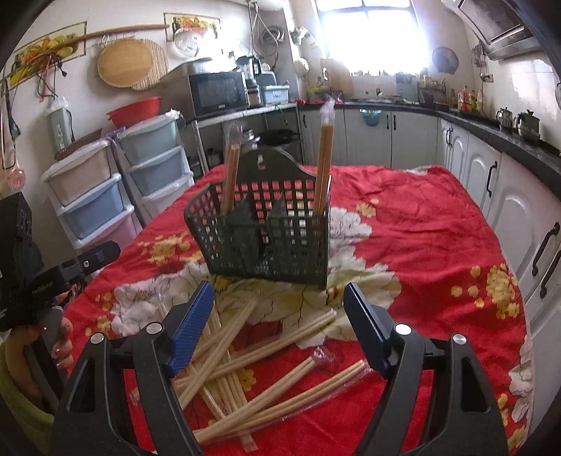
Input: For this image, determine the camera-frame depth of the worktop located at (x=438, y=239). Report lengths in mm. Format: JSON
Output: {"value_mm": 272}
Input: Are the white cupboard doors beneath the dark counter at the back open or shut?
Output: The white cupboard doors at the back are shut.
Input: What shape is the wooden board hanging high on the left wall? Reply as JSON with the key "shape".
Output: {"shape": "round"}
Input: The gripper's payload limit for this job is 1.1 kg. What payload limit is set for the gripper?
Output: The gripper's payload limit is 1.1 kg.
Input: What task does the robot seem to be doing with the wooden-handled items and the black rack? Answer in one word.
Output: Sorting
